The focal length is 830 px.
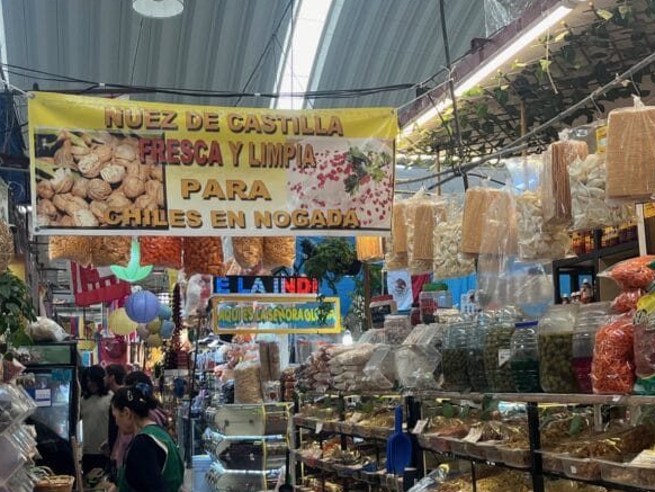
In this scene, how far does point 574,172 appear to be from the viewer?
126 inches

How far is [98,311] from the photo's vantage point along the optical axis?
25.9 meters

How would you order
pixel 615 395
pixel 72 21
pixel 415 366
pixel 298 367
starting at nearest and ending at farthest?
pixel 615 395 < pixel 415 366 < pixel 298 367 < pixel 72 21

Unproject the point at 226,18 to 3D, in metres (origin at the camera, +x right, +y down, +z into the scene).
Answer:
(-1.65, -3.70, 13.95)

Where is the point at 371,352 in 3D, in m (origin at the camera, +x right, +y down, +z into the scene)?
(0.29, 0.71, 5.40)

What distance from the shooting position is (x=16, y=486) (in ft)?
14.9

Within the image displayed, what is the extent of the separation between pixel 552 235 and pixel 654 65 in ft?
7.87

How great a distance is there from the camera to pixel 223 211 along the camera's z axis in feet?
13.8

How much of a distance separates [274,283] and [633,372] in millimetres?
6758

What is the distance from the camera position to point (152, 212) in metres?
4.08

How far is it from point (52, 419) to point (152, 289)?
1640 centimetres

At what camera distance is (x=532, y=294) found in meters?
3.82

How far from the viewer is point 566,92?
5242 millimetres

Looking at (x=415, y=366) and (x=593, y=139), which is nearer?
(x=593, y=139)

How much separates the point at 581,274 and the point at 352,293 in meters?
3.83

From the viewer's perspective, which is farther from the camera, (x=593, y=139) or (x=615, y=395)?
(x=593, y=139)

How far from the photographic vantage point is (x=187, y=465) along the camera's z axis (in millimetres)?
14224

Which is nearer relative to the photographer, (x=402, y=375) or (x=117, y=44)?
(x=402, y=375)

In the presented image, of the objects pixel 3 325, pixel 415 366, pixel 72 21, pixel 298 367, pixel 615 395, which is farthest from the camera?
pixel 72 21

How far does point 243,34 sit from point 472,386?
11.5 m

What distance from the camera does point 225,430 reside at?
8.54 metres

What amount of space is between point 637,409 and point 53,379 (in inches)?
196

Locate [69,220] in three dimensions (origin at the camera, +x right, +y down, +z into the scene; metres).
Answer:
(-1.22, -0.12, 3.96)
